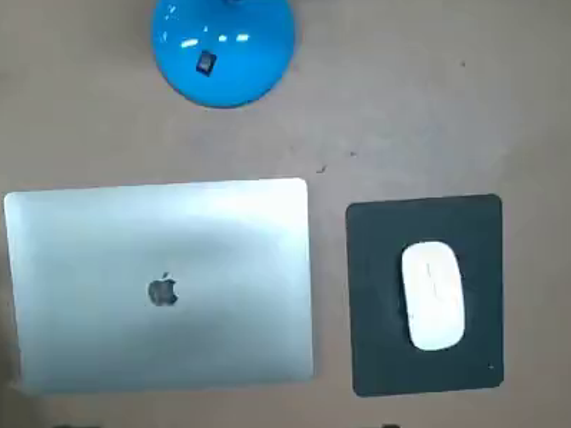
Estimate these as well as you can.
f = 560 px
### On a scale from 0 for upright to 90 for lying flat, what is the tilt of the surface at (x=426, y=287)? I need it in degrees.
82 degrees

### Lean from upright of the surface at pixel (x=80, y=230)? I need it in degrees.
90 degrees

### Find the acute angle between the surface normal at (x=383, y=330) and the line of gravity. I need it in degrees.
1 degree

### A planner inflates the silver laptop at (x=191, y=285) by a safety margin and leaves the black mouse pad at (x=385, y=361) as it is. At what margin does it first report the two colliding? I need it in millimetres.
39 mm

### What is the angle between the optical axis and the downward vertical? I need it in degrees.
4 degrees

